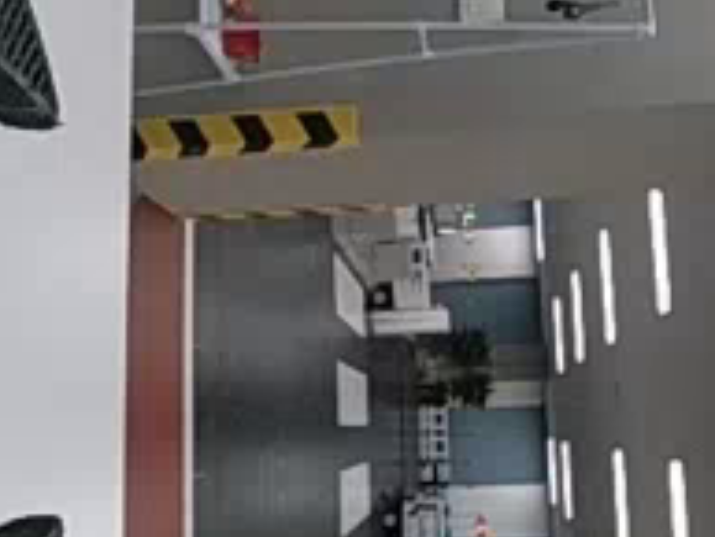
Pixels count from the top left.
From the camera's viewpoint, the farther of point 224,412 and point 38,283 is point 224,412.
Looking at point 494,416 and point 631,42, the camera sits closer to point 631,42.
From where the picture was taken, point 120,501 is about sixty centimetres away.
The range from the camera to point 205,531 is three hundred twenty-seven centimetres.
The range from the camera to point 301,194 is two hundred eighty-five centimetres.
